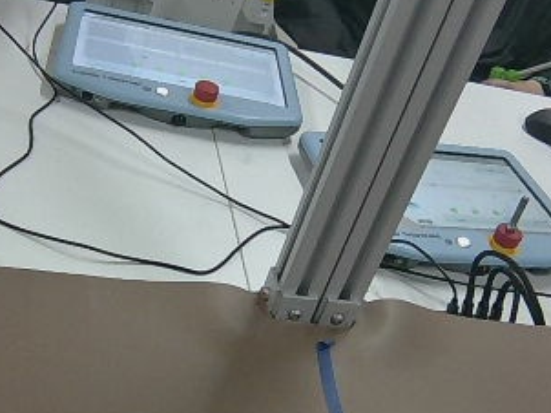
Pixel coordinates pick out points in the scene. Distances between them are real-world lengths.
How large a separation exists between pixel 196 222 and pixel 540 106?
0.736m

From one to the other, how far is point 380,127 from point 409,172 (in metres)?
0.044

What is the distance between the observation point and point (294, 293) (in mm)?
580

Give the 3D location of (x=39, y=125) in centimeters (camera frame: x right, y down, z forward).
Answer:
(-25.5, -8.8, 91.0)

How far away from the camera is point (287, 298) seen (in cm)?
58.1

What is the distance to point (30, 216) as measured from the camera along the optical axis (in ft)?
2.563

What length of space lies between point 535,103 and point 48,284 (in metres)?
1.010

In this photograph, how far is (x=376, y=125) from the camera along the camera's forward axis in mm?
511

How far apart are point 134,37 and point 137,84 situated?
0.123 meters

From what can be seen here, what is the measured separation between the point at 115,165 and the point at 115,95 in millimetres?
106

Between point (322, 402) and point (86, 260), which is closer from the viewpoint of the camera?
point (322, 402)

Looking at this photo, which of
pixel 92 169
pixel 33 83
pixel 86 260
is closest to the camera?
pixel 86 260

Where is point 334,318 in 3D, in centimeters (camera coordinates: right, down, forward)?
(4.2, 8.0, 59.9)

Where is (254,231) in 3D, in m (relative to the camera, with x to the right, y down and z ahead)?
(-0.022, 0.025, 0.863)

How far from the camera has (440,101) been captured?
512 millimetres

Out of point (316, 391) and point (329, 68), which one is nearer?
point (316, 391)

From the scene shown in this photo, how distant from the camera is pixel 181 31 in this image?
1.133 metres

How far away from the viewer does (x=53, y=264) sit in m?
0.740

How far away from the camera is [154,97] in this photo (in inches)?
38.17

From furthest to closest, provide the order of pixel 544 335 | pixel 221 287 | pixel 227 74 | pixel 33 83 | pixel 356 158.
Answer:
1. pixel 227 74
2. pixel 33 83
3. pixel 544 335
4. pixel 221 287
5. pixel 356 158

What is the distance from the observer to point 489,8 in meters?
0.481

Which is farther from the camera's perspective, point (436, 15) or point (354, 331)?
point (354, 331)

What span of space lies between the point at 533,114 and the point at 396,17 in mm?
869
